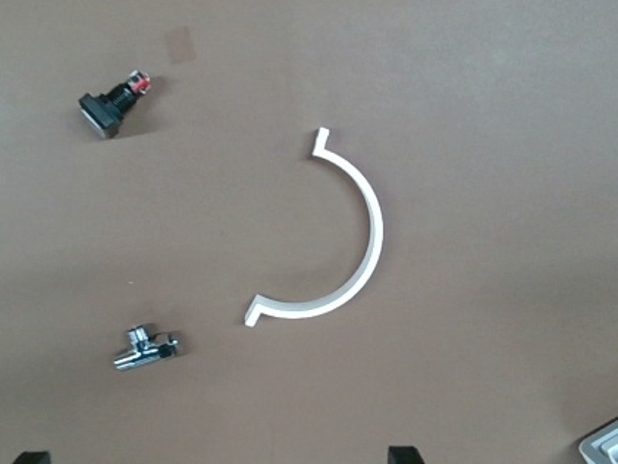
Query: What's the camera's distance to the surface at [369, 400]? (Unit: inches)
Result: 22 in.
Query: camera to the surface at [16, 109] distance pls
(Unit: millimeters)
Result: 498 mm.
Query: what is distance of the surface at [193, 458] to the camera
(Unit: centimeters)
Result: 56 cm.
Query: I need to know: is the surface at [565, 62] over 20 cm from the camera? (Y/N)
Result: Y.
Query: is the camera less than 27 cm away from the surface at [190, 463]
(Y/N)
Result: N.
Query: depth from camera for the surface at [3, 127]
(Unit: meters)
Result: 0.50 m.
